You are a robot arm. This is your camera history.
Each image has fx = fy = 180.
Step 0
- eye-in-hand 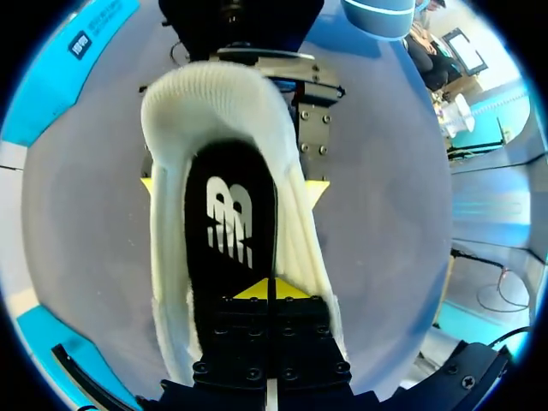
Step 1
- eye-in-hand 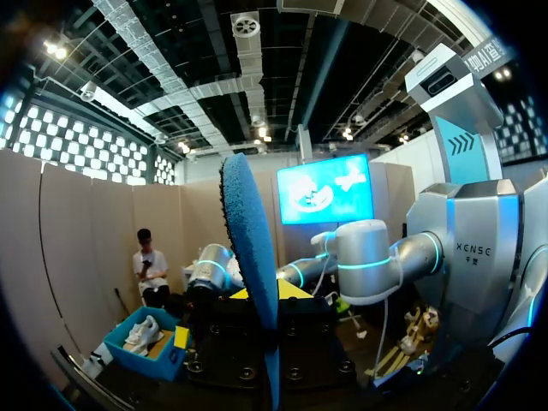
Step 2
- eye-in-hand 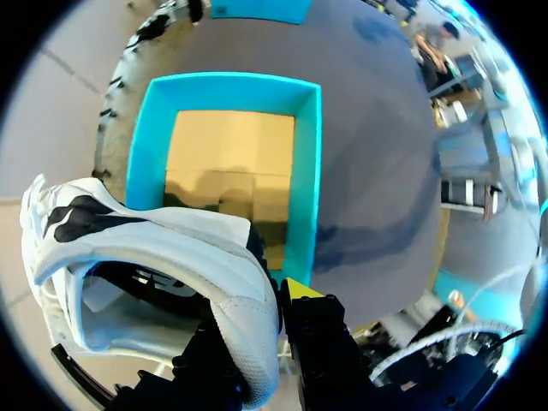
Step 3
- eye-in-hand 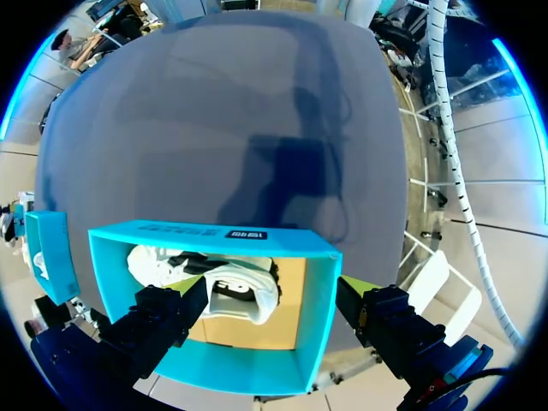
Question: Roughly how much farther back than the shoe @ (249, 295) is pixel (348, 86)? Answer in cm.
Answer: 4.3

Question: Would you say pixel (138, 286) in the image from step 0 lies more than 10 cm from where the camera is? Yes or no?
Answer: Yes

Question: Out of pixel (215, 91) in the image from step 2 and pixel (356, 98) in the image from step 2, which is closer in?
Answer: pixel (215, 91) in the image from step 2

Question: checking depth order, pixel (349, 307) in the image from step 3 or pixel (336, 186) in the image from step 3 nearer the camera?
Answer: pixel (349, 307) in the image from step 3

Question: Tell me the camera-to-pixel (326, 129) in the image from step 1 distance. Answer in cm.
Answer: 632.3

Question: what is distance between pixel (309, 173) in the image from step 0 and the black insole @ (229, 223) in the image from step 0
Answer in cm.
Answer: 5.6

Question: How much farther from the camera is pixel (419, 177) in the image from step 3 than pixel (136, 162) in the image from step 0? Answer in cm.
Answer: 99.0

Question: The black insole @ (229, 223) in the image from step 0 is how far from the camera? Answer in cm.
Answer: 10.8

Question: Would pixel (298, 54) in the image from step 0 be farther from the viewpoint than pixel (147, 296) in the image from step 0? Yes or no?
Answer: No

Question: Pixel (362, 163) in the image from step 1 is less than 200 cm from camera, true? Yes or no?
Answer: Yes

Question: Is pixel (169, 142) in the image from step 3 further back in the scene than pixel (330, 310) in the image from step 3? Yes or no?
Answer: Yes

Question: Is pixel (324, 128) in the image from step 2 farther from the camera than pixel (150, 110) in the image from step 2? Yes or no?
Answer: Yes

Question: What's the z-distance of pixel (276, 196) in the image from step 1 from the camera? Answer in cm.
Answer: 237.6

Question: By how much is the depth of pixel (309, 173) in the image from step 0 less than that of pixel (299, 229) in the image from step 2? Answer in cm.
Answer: 22.0

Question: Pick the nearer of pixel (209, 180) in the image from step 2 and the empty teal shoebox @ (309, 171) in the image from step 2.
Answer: empty teal shoebox @ (309, 171) in the image from step 2

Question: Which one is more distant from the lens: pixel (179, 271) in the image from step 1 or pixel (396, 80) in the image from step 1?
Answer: pixel (396, 80) in the image from step 1

